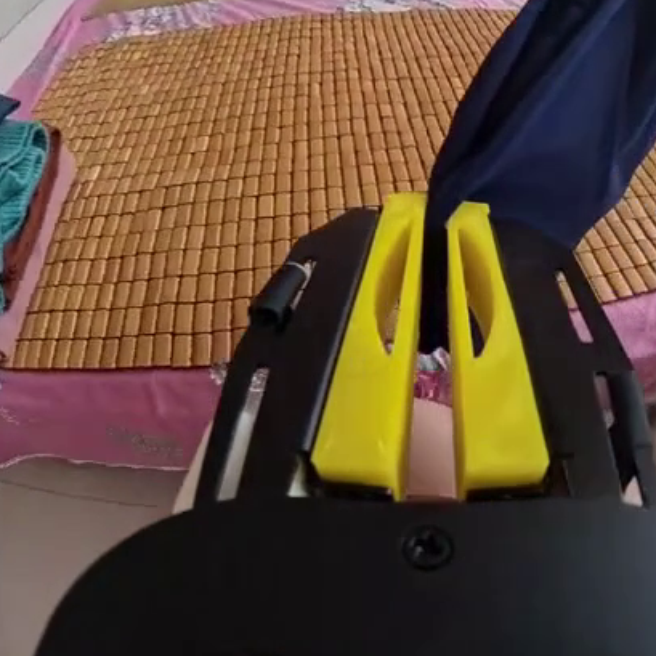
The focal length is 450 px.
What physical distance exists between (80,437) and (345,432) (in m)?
0.69

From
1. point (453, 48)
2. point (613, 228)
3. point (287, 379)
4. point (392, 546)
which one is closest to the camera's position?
point (392, 546)

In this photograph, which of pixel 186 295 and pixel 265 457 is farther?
pixel 186 295

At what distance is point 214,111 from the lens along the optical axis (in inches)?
30.16

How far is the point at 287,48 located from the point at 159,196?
0.47 metres

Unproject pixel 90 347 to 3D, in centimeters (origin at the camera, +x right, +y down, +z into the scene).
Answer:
(-30.2, 3.9, 55.9)

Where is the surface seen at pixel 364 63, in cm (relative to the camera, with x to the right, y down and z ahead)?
(5.5, -52.7, 80.6)

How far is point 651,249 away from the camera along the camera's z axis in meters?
0.52

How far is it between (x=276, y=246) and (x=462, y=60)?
1.907ft

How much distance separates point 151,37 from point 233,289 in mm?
824

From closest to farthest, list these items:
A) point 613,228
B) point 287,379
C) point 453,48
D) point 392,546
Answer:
point 392,546
point 287,379
point 613,228
point 453,48

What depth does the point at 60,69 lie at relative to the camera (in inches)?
36.70

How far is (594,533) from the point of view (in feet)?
0.17

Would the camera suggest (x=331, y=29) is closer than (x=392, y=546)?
No

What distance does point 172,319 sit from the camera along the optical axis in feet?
1.86

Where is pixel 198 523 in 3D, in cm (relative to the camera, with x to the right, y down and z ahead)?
(-1.9, 2.8, 6.3)

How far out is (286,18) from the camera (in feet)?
3.09

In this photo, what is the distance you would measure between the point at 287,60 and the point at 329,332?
935 millimetres

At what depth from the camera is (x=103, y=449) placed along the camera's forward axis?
67.2 cm

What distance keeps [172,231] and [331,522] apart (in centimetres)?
63.7

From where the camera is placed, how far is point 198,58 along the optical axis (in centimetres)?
87.8

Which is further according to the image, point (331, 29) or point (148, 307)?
point (331, 29)

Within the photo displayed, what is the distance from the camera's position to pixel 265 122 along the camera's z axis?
73.6 centimetres
